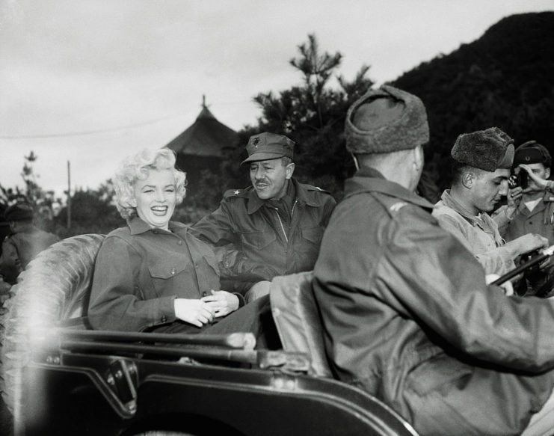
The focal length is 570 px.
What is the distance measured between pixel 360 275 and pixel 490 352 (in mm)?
451

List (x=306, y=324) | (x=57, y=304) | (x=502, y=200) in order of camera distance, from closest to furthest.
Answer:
(x=306, y=324)
(x=57, y=304)
(x=502, y=200)

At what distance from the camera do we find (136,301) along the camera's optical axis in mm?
2859

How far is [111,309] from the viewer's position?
2785 millimetres

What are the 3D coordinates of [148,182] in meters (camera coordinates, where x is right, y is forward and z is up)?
(-0.75, 3.33, 0.20)

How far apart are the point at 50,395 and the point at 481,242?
8.40 feet

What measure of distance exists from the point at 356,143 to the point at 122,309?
4.71 ft

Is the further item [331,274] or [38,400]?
[38,400]

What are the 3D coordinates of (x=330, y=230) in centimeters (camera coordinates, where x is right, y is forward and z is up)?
(19, 203, -4)

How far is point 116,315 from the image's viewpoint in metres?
2.78

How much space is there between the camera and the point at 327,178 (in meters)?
11.1

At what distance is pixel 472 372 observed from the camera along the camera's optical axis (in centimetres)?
190

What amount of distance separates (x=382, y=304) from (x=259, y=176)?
301cm

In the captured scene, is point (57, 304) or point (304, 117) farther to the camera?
point (304, 117)

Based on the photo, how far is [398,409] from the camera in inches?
71.1

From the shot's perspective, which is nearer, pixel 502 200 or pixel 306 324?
pixel 306 324

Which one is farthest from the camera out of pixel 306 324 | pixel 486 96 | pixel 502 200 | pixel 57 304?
pixel 486 96

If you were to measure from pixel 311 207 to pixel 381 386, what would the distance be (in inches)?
119

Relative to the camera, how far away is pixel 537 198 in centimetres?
582

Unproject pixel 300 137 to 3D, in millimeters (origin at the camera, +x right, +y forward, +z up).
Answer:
(529, 12695, 1769)

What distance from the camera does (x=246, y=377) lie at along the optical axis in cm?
193

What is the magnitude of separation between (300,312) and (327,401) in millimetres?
404

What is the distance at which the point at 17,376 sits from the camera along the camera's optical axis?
2.69 meters
